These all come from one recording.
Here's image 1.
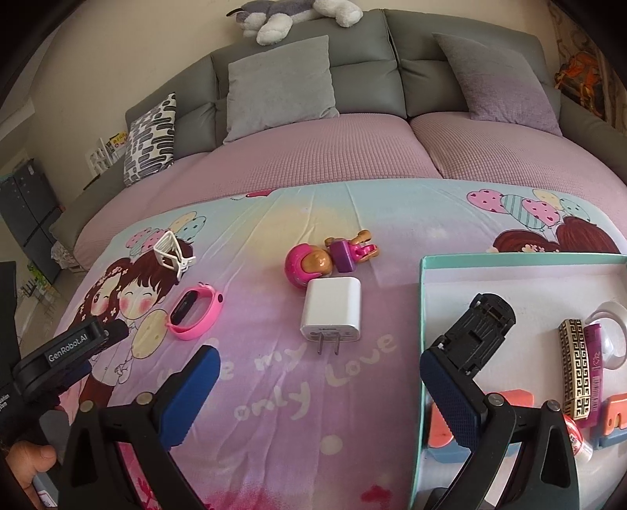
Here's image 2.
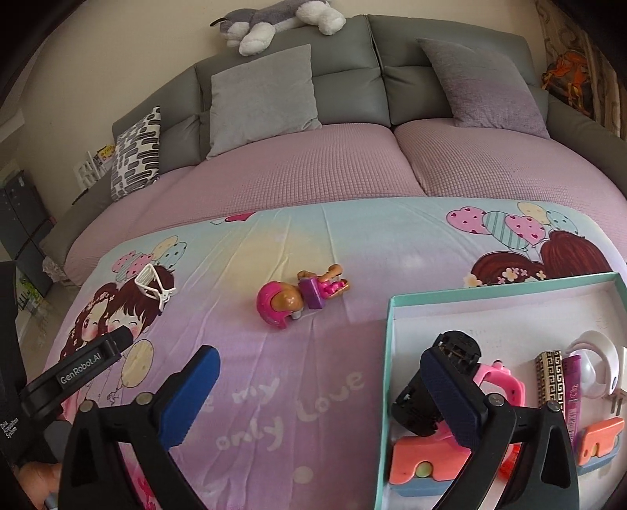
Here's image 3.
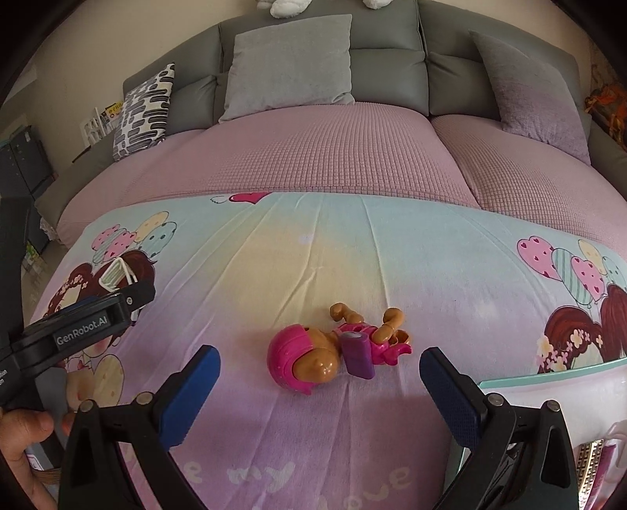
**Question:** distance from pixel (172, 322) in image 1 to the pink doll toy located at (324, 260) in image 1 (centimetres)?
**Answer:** 16.4

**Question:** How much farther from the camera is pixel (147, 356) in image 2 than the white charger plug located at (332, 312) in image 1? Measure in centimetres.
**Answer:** 5.3

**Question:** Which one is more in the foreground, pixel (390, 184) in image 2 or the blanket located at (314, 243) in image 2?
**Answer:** blanket located at (314, 243) in image 2

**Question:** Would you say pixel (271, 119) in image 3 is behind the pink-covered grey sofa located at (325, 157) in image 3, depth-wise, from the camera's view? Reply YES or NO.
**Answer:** YES

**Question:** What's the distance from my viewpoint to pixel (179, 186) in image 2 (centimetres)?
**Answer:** 60.2

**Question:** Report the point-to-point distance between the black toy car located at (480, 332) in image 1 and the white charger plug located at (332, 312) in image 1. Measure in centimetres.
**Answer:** 10.2

